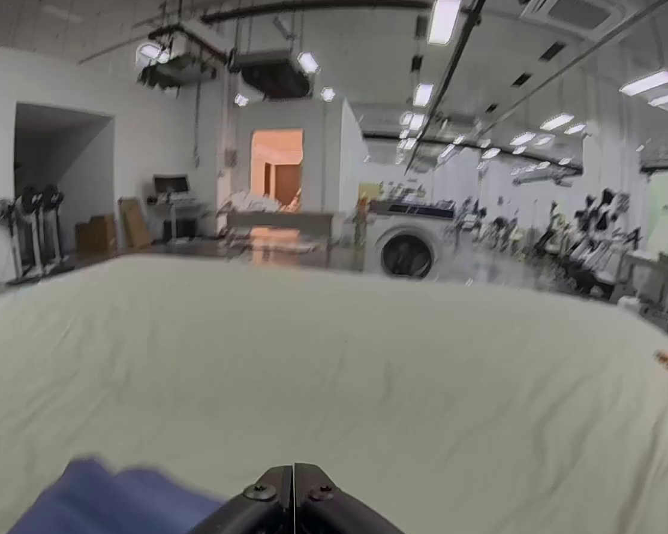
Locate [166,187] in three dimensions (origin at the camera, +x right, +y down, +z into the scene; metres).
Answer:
(-3.002, -1.548, 5.659)

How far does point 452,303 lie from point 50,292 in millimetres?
1068

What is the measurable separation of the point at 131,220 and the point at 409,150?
6.719 m

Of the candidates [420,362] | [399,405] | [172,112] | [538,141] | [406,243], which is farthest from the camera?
[538,141]

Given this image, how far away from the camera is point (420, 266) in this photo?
2315mm

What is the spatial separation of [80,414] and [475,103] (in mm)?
9691

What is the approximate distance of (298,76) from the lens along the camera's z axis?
6026mm

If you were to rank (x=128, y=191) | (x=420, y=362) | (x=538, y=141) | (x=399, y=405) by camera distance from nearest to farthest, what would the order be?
(x=399, y=405), (x=420, y=362), (x=128, y=191), (x=538, y=141)

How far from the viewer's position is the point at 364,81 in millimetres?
8414

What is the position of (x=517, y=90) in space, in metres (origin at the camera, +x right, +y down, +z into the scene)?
(4.854, -4.802, 7.567)

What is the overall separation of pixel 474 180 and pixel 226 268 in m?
8.043

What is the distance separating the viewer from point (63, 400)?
306 millimetres

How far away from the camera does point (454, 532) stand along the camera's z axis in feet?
0.682

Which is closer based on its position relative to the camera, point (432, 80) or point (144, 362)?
point (144, 362)

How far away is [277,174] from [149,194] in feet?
9.578

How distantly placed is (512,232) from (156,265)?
8290 mm

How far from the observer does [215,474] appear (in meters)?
0.251

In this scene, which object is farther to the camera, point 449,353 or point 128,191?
point 128,191

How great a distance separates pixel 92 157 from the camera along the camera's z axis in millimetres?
4753

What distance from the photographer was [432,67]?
799.7cm

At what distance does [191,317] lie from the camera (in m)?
0.620

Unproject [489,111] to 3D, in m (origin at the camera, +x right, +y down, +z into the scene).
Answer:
(4.056, -4.128, 7.858)

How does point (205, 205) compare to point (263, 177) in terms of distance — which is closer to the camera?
point (205, 205)
